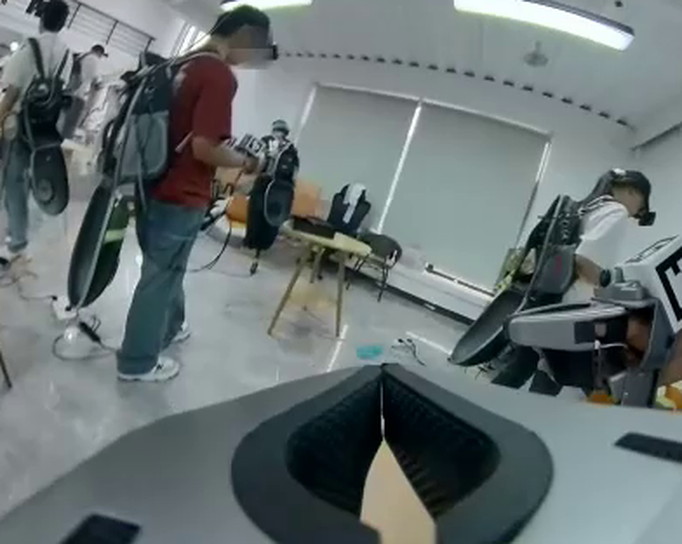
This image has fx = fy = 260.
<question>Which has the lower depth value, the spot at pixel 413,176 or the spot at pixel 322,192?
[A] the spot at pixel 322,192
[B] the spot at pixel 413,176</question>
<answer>[B]</answer>
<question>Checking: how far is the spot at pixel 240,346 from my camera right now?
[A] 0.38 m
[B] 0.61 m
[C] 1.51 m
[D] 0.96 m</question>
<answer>[C]</answer>
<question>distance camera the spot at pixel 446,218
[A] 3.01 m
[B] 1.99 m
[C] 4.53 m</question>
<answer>[A]</answer>
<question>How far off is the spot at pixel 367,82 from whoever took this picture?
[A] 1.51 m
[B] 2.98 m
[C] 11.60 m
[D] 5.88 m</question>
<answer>[B]</answer>
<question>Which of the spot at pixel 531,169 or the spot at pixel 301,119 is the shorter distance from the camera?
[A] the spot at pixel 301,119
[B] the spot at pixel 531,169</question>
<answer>[B]</answer>
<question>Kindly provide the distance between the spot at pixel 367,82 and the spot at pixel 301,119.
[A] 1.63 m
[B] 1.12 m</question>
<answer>[B]</answer>
